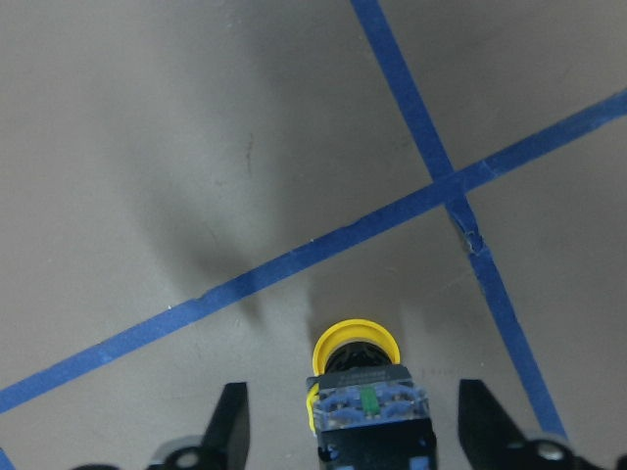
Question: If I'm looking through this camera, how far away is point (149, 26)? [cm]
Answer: 18.4 centimeters, roughly.

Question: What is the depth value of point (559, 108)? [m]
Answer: Point (559, 108) sits about 0.193 meters away.

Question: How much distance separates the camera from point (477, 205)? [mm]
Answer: Approximately 200 millimeters.

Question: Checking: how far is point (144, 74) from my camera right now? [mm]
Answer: 187 millimeters or so.

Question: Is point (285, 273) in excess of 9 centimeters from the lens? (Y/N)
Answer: Y

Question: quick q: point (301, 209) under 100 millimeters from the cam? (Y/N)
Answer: N

